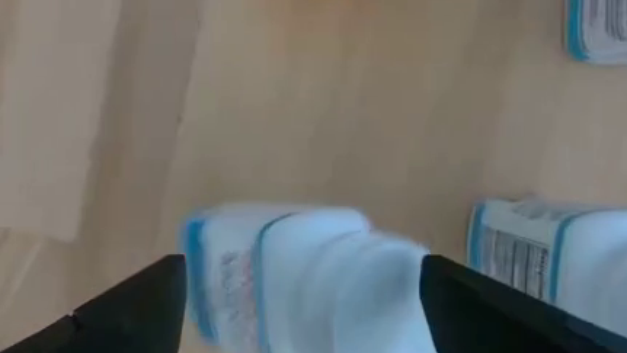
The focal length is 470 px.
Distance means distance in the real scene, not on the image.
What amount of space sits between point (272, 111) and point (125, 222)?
0.308 ft

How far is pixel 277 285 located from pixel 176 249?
76 millimetres

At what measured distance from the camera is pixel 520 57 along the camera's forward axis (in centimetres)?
20.3

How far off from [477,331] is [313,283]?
0.137ft

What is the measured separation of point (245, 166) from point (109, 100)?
0.267 ft

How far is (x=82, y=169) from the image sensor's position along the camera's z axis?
0.21 meters

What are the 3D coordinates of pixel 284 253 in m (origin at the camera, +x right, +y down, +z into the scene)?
(-0.008, 0.020, 0.122)

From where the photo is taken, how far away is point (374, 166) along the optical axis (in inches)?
7.68

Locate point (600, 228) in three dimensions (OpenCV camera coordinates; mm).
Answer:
(83, 15, 144)

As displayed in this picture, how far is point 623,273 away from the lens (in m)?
0.13

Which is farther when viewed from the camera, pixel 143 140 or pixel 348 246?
pixel 143 140

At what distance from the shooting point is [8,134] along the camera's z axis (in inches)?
8.13

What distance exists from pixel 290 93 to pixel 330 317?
0.10m

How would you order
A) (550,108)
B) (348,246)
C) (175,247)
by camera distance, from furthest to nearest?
(550,108) > (175,247) > (348,246)

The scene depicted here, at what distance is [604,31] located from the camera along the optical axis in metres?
0.19

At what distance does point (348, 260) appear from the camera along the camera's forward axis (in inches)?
4.43

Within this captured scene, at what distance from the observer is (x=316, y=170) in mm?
191

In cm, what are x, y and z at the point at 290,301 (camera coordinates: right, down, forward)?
(-0.6, 3.2, 11.8)

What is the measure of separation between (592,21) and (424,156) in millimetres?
80

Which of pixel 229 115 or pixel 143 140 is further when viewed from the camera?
pixel 143 140

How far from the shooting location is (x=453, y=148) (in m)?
0.20

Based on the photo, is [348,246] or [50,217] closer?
[348,246]

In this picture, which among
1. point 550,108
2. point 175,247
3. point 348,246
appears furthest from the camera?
point 550,108
